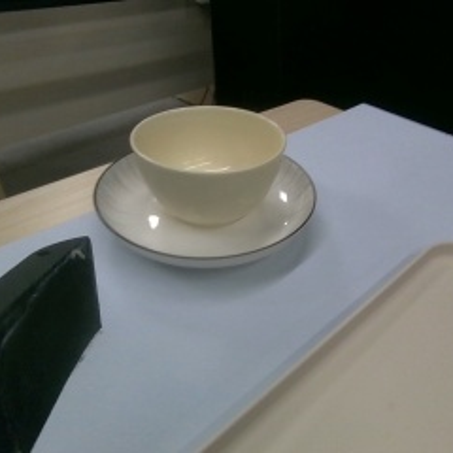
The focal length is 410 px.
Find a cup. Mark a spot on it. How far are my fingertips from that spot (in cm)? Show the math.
Where the fingertips would meet: pixel (274, 253), depth ≈ 11.4 cm
Cup: pixel (208, 148), depth ≈ 37.3 cm
Ahead = object depth - fingertip depth = 37.3 - 11.4 = 25.9 cm
Right of the fingertips ≈ -3.8 cm
Down from the fingertips ≈ -7.9 cm
Distance = √(ahead² + right² + down²) = √(25.9² + (-3.8)² + (-7.9)²) = 27.3 cm
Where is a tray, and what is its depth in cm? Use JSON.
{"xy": [399, 387], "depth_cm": 23.3}
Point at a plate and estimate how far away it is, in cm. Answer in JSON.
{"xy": [176, 242], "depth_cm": 32.1}
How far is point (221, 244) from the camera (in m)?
0.322
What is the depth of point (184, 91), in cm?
173.2
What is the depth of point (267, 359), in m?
0.249
